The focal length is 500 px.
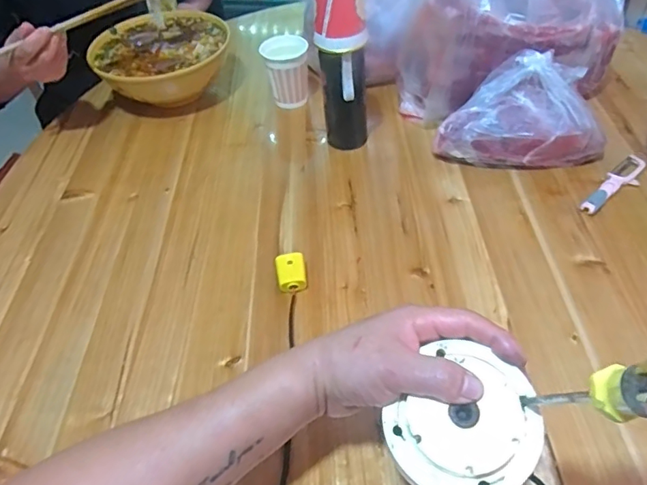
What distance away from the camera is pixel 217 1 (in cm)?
117.6

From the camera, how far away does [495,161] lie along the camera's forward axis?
0.67 metres

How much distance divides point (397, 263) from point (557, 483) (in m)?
0.27

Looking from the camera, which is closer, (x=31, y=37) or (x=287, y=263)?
(x=287, y=263)

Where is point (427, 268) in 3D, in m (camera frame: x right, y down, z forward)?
(0.122, 0.031, 0.584)

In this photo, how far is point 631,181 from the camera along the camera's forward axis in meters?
0.65

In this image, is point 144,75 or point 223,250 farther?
point 144,75

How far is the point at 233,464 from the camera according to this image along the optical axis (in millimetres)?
333

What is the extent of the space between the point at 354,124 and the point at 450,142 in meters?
0.14

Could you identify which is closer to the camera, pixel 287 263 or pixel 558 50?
pixel 287 263

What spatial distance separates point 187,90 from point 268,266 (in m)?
0.36

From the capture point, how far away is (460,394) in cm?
32.1

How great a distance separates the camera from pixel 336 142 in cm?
73.6

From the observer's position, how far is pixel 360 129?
0.72 m

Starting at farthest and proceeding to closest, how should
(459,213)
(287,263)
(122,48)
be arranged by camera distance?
(122,48), (459,213), (287,263)

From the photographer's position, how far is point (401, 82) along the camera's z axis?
76.3 cm

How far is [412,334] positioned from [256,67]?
67.5 centimetres

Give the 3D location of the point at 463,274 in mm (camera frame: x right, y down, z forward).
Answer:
(161, 37, 574)

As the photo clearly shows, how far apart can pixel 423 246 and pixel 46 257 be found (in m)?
0.47

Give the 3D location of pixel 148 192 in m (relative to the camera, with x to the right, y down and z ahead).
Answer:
(-0.242, -0.070, 0.703)

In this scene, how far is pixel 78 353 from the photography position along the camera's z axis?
0.53 metres

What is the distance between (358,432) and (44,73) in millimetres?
644

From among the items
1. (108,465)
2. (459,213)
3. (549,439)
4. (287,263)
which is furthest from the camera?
(459,213)
